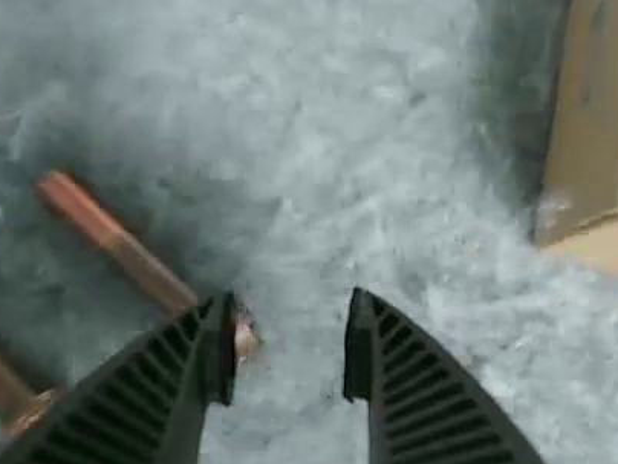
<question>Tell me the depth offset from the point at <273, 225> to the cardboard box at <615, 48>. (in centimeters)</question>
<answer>About -2.8 centimeters.</answer>
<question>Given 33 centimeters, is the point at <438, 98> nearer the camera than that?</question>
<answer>Yep.</answer>
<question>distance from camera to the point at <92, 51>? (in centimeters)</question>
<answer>Somewhere near 19.8 centimeters.</answer>
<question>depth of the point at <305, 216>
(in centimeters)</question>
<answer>Looks like 19.0 centimeters.</answer>
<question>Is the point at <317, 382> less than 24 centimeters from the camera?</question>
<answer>Yep.</answer>
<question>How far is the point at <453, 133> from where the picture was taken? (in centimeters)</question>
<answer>Its depth is about 19.8 centimeters.</answer>
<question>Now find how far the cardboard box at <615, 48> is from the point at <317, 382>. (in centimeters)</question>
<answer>Somewhere around 10.8 centimeters.</answer>
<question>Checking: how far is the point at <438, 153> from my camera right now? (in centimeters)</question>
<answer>Depth: 19.6 centimeters.</answer>
